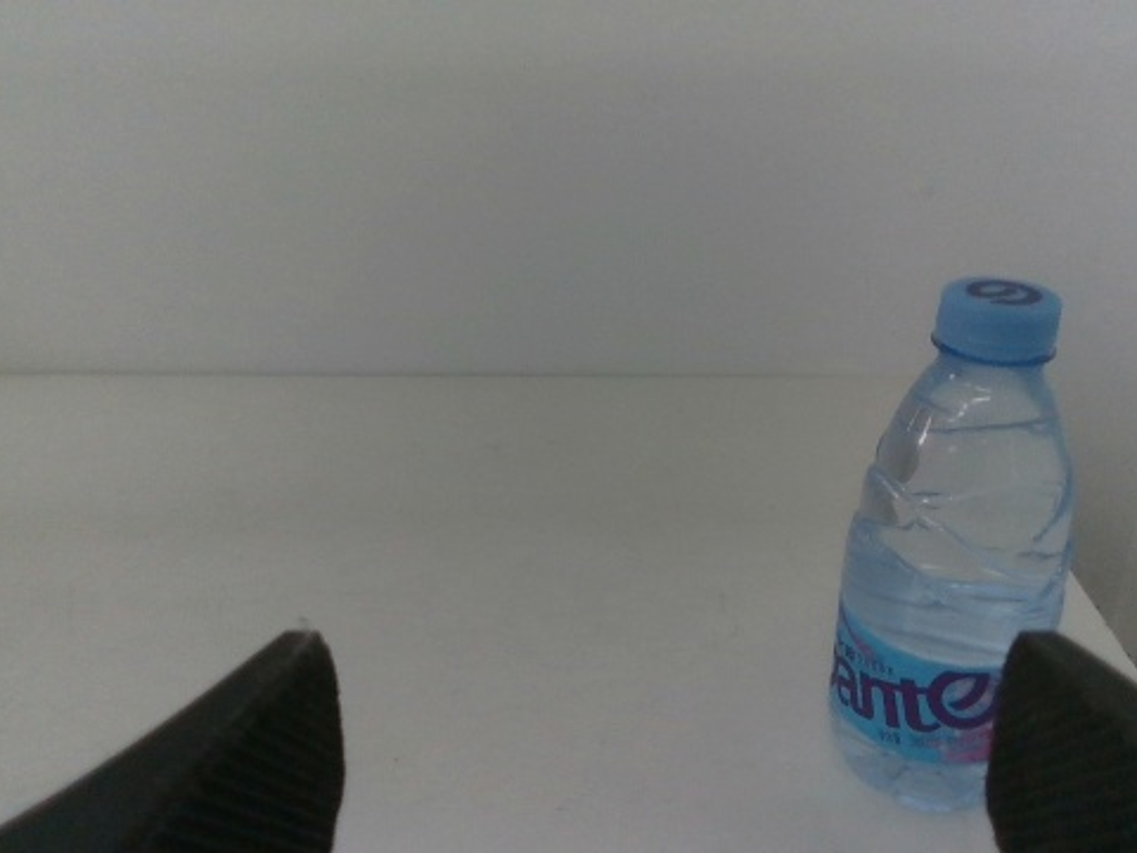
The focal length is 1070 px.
The blue cap @ (998, 316), the bottle: which is bigger in real life?
=> bottle
To place the blue cap @ (998, 316) at the horizontal centre of the image, should we move it left or right?
=> left
Going from the bottle @ (955, 565) to the blue cap @ (998, 316), what are the camera-frame left/right, up/down and forward/back distances? [centimetres]
=> 0.3 right, 6.7 up and 2.5 back
